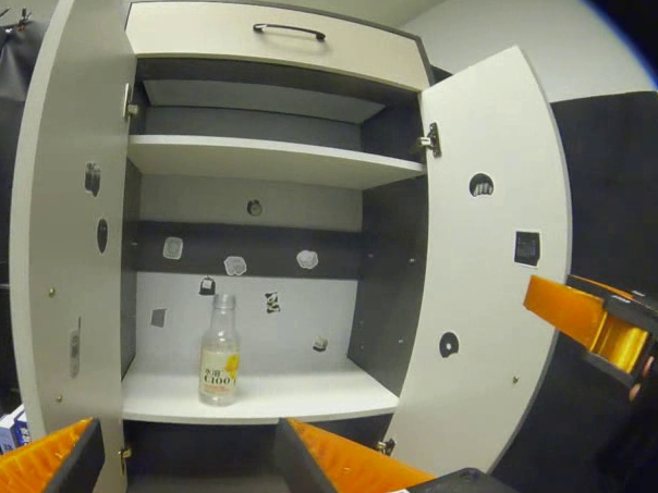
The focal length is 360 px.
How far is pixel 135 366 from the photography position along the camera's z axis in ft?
1.825

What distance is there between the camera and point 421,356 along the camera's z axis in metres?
0.522

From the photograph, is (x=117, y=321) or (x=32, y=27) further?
(x=32, y=27)

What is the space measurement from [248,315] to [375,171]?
407 millimetres

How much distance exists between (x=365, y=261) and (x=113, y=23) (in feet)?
2.194

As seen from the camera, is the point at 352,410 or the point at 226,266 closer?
the point at 352,410

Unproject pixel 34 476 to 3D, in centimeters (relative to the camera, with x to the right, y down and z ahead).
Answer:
(-8.5, 8.7, 5.8)

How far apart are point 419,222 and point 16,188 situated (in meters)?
0.554

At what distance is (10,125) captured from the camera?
1.751 feet

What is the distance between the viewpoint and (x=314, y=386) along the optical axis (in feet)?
1.985

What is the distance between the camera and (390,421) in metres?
0.545

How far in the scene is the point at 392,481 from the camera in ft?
0.306

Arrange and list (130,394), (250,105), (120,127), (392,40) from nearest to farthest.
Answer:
(120,127) → (130,394) → (392,40) → (250,105)

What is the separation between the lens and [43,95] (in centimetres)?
15.4

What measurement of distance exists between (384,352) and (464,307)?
0.239 m

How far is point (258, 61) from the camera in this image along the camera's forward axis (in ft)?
1.509

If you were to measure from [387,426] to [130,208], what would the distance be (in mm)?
628

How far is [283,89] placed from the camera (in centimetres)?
58.9

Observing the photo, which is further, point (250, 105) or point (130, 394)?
point (250, 105)

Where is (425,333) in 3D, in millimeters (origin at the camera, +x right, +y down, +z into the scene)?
(162, 146, 526)

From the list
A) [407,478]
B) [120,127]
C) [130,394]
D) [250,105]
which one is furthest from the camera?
[250,105]

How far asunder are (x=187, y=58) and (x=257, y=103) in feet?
0.819

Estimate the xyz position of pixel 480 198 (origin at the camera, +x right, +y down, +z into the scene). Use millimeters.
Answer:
(215, -73, 442)
